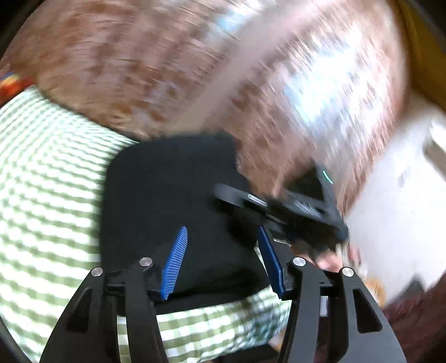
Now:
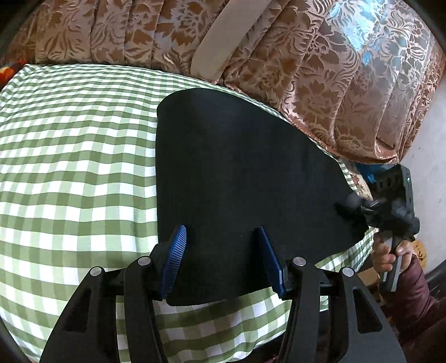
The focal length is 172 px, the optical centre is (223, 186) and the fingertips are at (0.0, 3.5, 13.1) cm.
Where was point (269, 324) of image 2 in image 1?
[209, 338]
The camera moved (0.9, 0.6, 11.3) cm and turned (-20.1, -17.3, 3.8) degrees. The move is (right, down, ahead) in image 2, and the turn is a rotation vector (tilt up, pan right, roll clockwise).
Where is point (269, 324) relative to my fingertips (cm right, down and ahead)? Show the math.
In image 1: (209, 338)
Lens distortion: too large to triangulate
Estimated depth: about 13.7 cm
Right of the camera: about 5.0 cm
Down from the camera: about 15.0 cm
From the fingertips = (right, down, depth) - fingertips = (5.0, 15.0, 13.7) - (0.0, 3.5, 13.1) = (5.0, 11.5, 0.6) cm
If I closed now, would that point be between the fingertips? no
